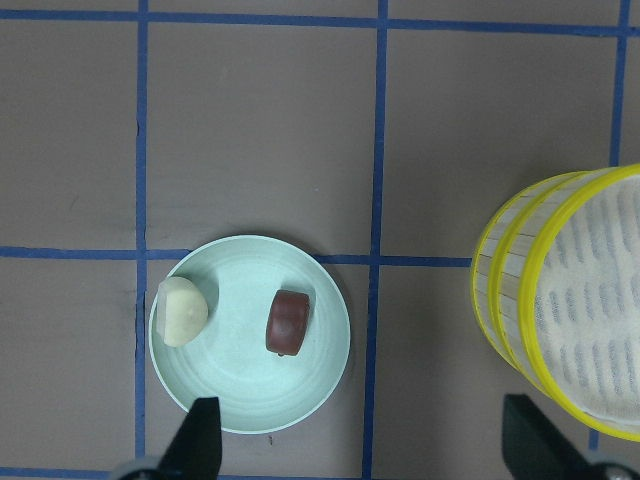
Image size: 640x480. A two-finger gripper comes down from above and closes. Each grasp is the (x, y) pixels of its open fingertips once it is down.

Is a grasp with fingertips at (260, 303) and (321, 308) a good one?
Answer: Yes

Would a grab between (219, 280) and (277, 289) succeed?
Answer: No

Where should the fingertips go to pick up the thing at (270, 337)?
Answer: [[260, 314], [317, 324]]

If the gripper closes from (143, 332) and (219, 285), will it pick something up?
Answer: No

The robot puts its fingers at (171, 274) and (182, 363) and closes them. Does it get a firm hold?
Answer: No

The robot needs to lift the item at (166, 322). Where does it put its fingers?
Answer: [[154, 277], [222, 316]]

